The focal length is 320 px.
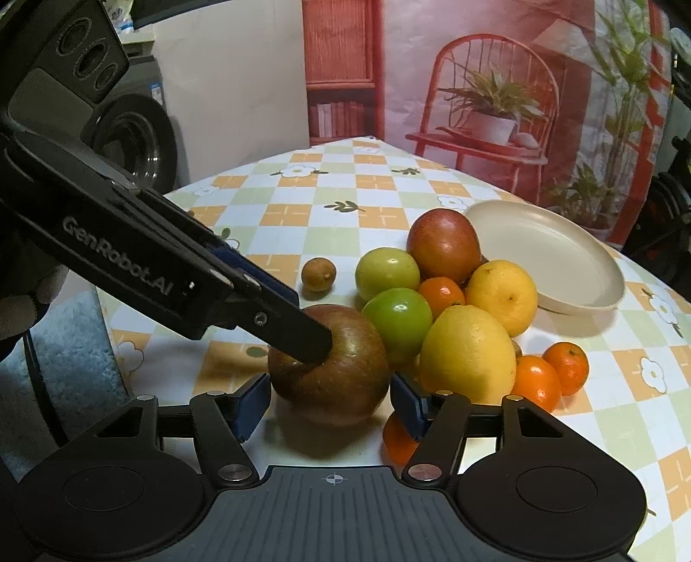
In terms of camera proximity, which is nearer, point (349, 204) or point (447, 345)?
point (447, 345)

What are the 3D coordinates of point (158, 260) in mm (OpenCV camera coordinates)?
(-44, -11, 74)

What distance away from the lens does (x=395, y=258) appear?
0.225m

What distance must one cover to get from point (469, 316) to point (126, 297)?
156 millimetres

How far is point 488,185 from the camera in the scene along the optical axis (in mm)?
458

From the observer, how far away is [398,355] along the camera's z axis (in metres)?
0.188

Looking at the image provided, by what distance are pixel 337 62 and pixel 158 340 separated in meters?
0.818

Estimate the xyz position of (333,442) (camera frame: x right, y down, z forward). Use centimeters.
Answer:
(0.1, 7.8, 16.8)

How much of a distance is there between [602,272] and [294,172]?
0.445 m

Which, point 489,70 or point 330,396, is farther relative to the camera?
point 489,70

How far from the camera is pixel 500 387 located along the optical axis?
143 mm

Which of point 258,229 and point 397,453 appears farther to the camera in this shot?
point 258,229

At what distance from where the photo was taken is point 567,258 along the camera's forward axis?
29.2 cm

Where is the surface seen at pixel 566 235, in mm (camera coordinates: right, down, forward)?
(291, -82, 315)

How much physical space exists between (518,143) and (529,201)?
0.673 feet

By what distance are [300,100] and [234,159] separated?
1.230ft

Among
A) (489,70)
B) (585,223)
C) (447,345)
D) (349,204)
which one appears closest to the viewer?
(447,345)

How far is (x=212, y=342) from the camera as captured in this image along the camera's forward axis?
22.3 cm

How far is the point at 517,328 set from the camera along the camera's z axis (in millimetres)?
184

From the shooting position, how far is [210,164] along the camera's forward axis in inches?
47.96

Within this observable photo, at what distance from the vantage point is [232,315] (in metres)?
0.099

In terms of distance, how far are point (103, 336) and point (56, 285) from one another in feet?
0.473

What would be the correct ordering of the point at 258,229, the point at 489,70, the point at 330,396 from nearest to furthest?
1. the point at 330,396
2. the point at 258,229
3. the point at 489,70
